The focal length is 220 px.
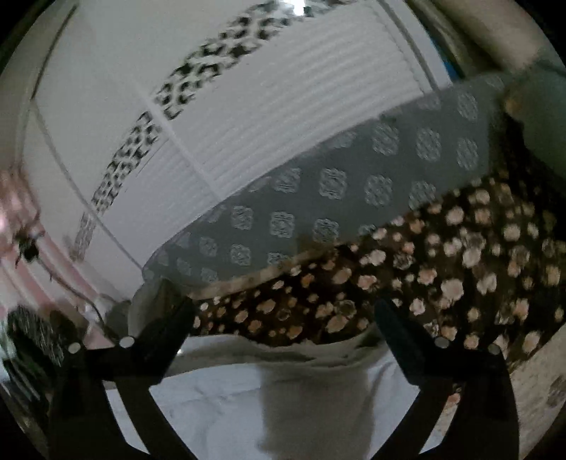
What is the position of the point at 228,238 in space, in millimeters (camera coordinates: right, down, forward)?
(-176, 23, 684)

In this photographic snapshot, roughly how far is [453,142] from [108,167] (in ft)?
4.96

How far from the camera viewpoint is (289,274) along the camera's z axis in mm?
595

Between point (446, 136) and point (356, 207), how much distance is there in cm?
32.6

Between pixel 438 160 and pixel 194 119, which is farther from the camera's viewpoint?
pixel 194 119

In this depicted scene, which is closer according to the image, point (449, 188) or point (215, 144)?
point (449, 188)

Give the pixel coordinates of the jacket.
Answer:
(315, 389)

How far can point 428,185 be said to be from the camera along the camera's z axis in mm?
451

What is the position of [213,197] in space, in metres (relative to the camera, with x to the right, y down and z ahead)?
(-0.303, -0.151, 0.910)

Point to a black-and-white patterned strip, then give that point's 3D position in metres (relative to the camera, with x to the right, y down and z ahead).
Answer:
(219, 52), at (-0.228, -0.647, 0.555)

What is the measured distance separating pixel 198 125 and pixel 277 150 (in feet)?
1.09

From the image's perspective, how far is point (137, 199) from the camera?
0.98 meters

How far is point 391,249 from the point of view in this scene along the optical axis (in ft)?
1.44

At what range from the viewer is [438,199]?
0.43 m

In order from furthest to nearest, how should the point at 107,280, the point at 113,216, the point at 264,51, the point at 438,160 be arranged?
the point at 107,280, the point at 113,216, the point at 264,51, the point at 438,160

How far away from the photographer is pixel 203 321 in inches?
25.30

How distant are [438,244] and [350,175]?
10.79 inches

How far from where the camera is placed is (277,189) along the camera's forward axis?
587mm

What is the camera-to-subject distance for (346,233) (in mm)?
564
